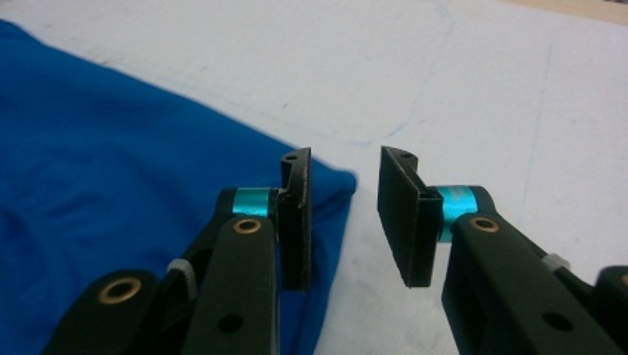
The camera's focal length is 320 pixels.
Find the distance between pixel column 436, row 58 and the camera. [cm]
Roughly 23.1 cm.
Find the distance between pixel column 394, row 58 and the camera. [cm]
Roughly 23.4 cm.
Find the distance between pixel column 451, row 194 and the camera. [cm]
Roughly 8.4 cm.
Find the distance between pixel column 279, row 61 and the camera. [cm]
Roughly 23.8 cm.
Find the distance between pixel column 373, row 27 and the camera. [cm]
Roughly 25.8 cm.
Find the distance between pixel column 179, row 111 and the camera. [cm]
Roughly 19.9 cm.
